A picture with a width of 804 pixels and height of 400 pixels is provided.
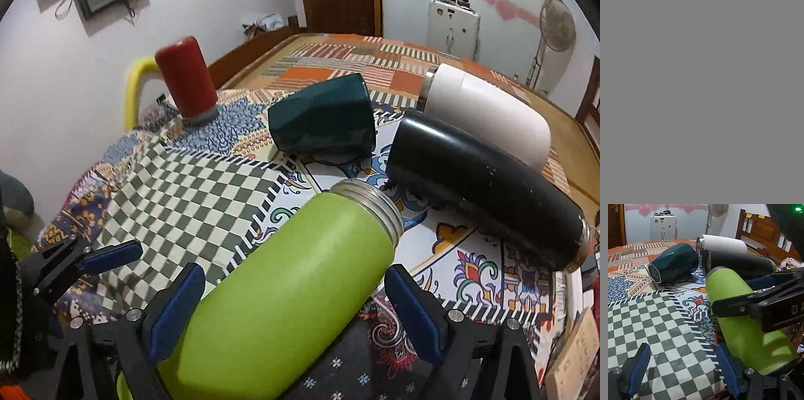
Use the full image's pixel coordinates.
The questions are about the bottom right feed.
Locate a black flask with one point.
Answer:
(738, 265)

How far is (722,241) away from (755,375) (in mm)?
309

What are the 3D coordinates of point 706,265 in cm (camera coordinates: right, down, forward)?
(0.2, -8.0, 27.5)

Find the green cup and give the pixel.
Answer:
[744,328]

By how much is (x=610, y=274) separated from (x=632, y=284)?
0.322 ft

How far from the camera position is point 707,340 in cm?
15.7

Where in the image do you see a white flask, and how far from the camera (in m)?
(722, 245), 0.304 m

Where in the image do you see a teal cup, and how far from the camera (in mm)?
(674,265), 222 mm

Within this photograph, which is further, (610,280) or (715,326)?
(610,280)

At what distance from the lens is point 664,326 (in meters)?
0.164

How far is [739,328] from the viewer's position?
0.118 m

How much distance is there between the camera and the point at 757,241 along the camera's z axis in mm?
1396

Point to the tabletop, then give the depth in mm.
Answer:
(620, 337), 135 mm

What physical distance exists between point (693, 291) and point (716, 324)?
8.5cm

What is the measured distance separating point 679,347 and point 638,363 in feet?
0.234

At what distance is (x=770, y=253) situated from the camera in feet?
4.216

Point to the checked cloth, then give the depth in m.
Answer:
(633,328), 0.152 m

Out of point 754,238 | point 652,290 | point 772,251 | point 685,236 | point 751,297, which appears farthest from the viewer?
point 685,236

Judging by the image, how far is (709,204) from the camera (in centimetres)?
140.7

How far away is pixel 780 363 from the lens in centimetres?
8.4

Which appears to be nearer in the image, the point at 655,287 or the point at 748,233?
the point at 655,287

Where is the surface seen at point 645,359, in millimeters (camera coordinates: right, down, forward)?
(-48, 47, 90)

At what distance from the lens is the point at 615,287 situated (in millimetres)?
220
